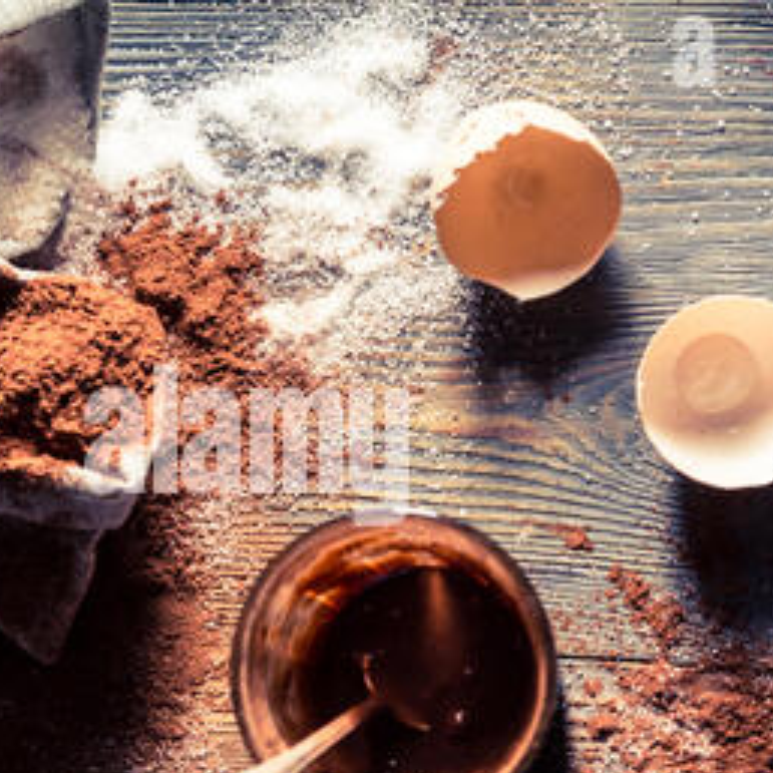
Give me the width of the broken eggshell half at (524, 200), please. I need it in m.

Around 0.043 m, I'd say.

Give me the width of the chocolate mixture in jar at (446, 705), please. I need it in m.

Around 0.053 m, I'd say.

